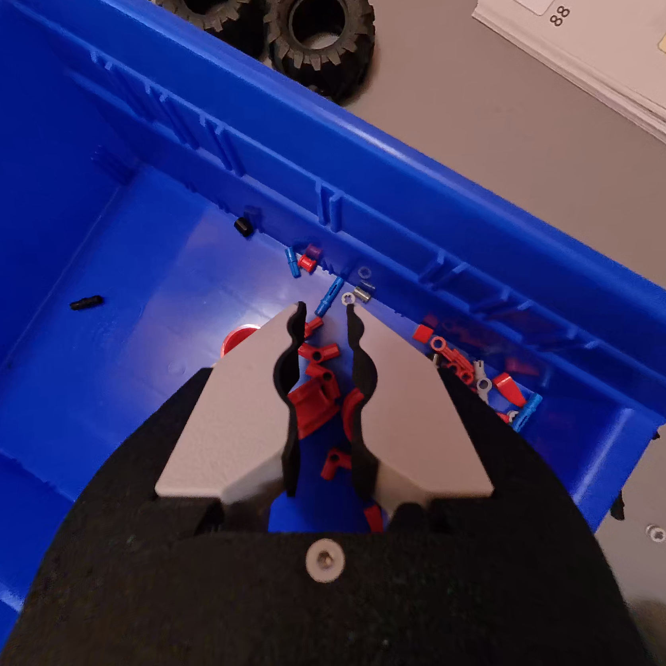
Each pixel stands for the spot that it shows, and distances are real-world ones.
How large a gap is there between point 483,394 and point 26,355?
0.839 feet

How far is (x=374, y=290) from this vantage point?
0.550 ft

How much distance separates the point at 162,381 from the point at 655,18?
1.034 feet

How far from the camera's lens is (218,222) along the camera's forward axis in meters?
0.18

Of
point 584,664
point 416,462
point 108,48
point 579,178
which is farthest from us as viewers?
point 579,178

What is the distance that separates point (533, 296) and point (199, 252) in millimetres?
165

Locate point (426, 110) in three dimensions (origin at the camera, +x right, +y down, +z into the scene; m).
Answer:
(0.051, -0.121, 0.178)

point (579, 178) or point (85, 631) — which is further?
point (579, 178)

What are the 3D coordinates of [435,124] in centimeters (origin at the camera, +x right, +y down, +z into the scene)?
(5.5, -11.3, 17.8)

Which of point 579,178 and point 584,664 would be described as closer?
point 584,664

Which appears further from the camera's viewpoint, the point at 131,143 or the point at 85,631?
the point at 131,143

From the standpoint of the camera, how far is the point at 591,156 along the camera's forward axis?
0.17 meters

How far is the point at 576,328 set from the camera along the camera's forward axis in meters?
0.10

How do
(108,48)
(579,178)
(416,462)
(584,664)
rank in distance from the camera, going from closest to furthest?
(584,664)
(416,462)
(108,48)
(579,178)

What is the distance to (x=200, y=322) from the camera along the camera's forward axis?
18.0 cm

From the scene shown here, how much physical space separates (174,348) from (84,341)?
0.173ft

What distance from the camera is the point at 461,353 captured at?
17.2cm

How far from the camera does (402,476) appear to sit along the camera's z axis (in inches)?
2.59

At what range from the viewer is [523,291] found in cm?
9.8

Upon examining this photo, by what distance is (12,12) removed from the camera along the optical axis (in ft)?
0.38

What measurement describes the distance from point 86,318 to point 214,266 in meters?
0.08

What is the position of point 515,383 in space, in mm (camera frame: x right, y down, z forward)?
(93, 26, 164)

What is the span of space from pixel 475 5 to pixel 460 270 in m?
0.17
